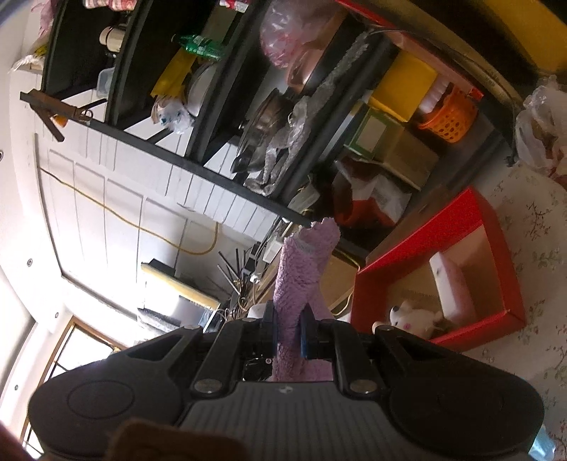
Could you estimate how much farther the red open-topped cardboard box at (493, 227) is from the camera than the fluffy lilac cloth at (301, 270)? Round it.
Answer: 13 cm
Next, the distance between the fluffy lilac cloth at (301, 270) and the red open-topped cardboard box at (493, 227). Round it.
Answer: 28 cm
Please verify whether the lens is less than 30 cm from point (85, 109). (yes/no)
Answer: no
